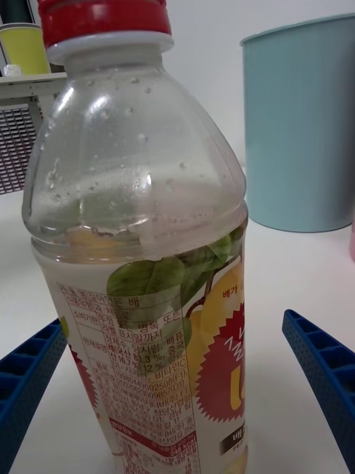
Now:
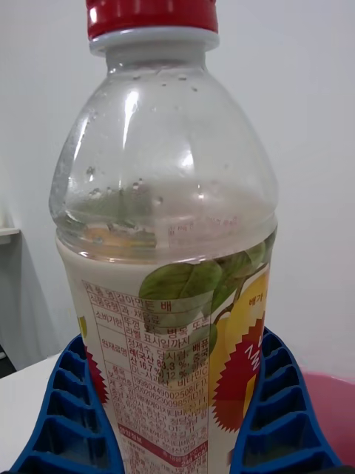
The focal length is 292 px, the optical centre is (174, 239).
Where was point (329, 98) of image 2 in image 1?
out of view
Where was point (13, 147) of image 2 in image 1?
out of view
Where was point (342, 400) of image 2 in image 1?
out of view
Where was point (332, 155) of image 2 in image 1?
out of view
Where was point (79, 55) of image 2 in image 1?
out of view
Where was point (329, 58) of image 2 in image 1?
out of view
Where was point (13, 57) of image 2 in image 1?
out of view
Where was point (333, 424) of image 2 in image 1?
out of view
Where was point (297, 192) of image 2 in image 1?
out of view
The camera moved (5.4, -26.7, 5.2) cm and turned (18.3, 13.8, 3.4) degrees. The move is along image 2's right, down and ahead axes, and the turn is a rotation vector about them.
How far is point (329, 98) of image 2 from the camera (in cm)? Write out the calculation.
Same point in image 1: out of view, so can't triangulate
Estimated depth ≈ 32.0 cm
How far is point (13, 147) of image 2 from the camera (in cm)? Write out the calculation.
Same point in image 1: out of view, so can't triangulate
Estimated depth ≈ 108.0 cm
